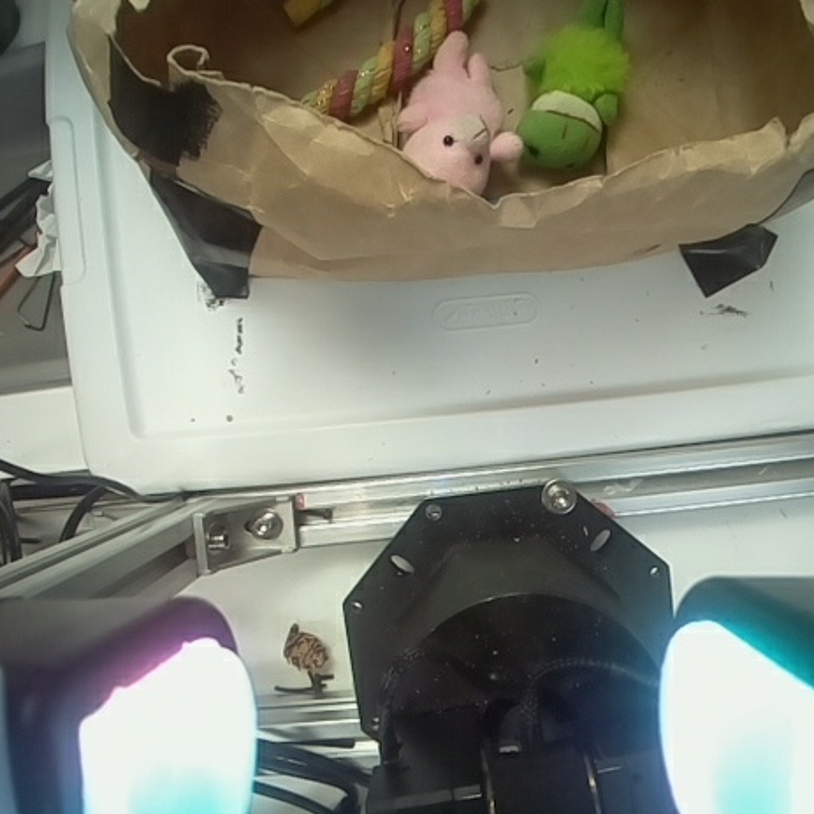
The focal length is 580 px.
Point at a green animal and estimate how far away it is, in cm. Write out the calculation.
Position in the image: (577, 74)
Opposite edges: (530, 78), (623, 88)
Size in the image = sqrt((623 - 530)^2 + (88 - 78)^2) = 94 px
Actual size: about 4.3 cm
Depth = focal length * actual size / size in the image = 580 * 4.3 / 94 = 26.5 cm
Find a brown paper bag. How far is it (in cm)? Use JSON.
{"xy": [753, 95], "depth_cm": 26.8}
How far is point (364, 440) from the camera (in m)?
0.284
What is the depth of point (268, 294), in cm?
28.2
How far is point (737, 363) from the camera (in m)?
0.280
